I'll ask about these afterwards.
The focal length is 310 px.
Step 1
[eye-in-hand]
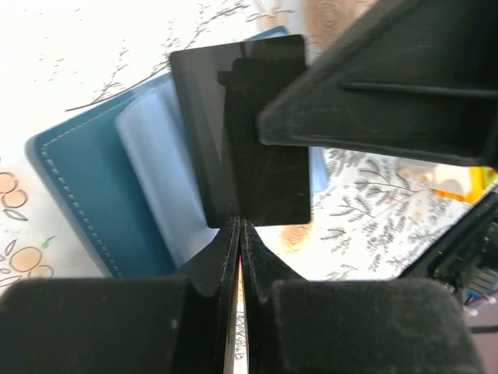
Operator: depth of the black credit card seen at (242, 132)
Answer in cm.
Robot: About 12.8 cm
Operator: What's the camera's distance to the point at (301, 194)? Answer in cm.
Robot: About 14.0 cm
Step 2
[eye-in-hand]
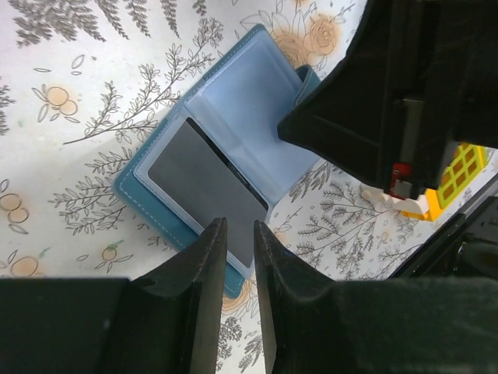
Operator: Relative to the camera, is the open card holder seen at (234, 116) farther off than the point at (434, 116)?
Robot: Yes
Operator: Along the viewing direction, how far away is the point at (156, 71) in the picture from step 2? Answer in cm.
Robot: About 18.4 cm
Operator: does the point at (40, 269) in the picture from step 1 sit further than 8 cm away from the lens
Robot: Yes
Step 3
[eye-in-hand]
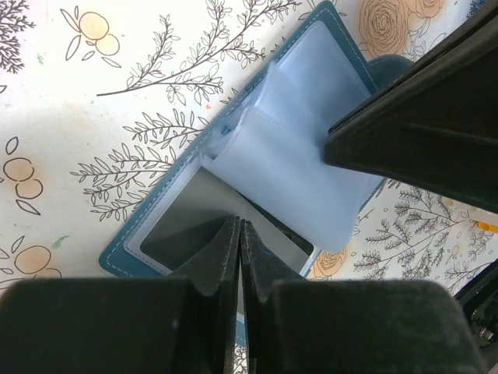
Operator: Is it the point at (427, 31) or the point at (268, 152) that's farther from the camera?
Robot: The point at (427, 31)
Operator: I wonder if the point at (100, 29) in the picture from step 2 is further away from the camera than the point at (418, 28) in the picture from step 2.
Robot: Yes
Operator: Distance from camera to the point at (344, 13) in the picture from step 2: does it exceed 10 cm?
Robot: Yes
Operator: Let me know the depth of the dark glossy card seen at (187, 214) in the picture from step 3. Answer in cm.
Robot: About 14.3 cm
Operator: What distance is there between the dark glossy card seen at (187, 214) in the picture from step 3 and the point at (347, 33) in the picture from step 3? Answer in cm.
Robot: About 12.8 cm
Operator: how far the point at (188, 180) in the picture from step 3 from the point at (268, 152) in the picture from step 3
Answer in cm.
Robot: About 4.0 cm
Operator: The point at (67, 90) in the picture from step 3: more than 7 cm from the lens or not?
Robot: Yes
